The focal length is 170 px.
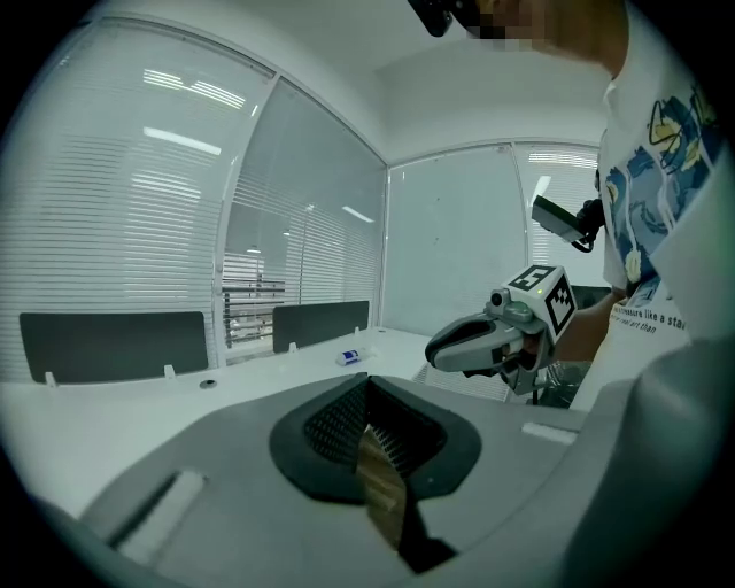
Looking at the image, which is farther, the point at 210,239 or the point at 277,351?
the point at 277,351

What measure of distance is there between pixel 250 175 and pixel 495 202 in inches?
59.31

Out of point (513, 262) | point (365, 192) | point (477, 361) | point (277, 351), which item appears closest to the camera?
point (477, 361)

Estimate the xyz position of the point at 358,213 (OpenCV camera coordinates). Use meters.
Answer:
(-0.063, -0.595, 1.241)

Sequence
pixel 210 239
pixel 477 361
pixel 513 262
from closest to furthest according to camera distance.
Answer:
pixel 477 361, pixel 210 239, pixel 513 262

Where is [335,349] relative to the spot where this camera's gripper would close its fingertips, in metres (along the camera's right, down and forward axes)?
(-0.183, 0.272, 0.823)

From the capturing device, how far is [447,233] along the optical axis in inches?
48.10

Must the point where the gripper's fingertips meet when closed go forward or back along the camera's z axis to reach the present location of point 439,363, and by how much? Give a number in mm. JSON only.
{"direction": "forward", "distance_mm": 63}

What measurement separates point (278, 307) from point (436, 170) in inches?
61.85

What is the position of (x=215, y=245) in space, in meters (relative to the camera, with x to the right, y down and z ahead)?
(-0.588, -0.181, 0.534)

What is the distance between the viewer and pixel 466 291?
1142 mm

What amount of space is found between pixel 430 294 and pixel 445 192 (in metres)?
0.839

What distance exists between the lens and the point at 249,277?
26.60 inches

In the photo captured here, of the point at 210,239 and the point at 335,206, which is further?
the point at 335,206

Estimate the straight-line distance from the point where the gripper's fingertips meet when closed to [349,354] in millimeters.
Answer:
713

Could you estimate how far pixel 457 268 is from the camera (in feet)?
3.876

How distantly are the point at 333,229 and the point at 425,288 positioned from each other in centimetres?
81.6

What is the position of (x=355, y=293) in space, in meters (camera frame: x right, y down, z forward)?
(-0.087, 0.013, 1.270)

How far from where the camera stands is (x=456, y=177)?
45.44 inches

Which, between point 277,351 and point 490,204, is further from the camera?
point 490,204

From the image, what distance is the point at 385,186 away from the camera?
150.6 centimetres

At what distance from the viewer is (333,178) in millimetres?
1005

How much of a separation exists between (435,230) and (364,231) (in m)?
0.562

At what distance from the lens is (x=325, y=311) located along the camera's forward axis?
1.004 metres

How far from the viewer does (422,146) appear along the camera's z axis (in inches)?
50.39

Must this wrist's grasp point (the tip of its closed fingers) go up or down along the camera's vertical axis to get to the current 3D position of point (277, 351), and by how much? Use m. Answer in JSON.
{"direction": "down", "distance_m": 0.239}

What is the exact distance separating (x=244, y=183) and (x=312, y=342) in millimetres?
871
